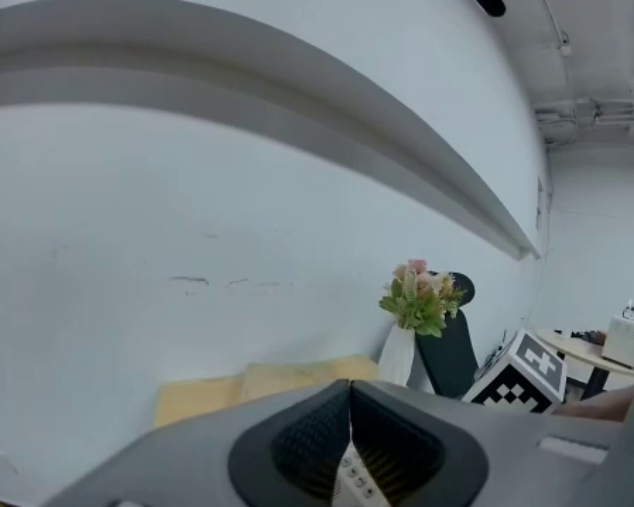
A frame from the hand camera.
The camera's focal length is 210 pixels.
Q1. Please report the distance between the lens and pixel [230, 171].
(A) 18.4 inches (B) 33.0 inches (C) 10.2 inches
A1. (A)

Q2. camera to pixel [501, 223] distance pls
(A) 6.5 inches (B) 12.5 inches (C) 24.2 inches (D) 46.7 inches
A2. (D)

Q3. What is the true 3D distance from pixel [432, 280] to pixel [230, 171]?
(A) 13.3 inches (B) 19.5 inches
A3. (B)

